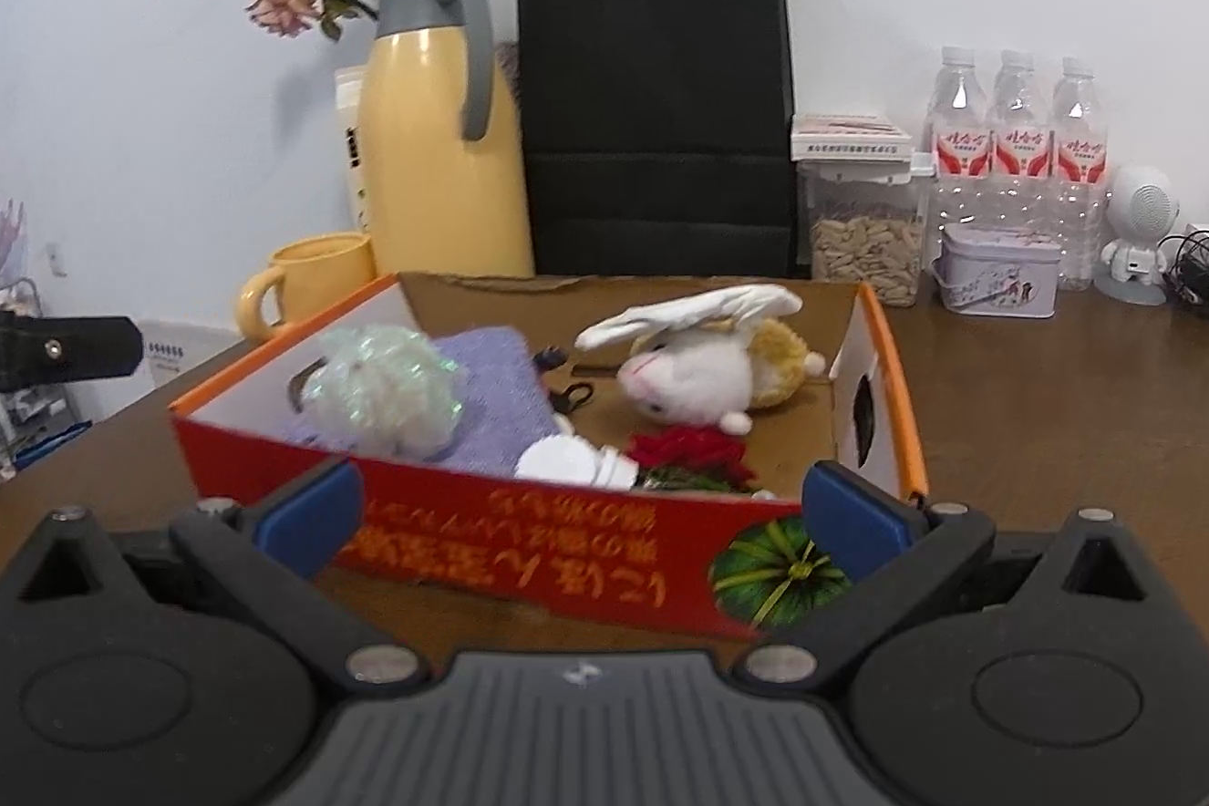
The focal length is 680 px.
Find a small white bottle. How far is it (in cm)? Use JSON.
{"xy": [577, 461], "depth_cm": 28.7}
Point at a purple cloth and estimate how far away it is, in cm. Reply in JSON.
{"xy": [492, 400], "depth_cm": 32.8}
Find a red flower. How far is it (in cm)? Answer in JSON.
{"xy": [686, 448], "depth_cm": 29.0}
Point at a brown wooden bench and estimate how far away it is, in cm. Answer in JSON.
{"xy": [1082, 424], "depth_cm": 32.9}
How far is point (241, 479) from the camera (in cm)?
27.7
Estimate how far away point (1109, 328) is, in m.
0.45
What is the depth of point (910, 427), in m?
0.23
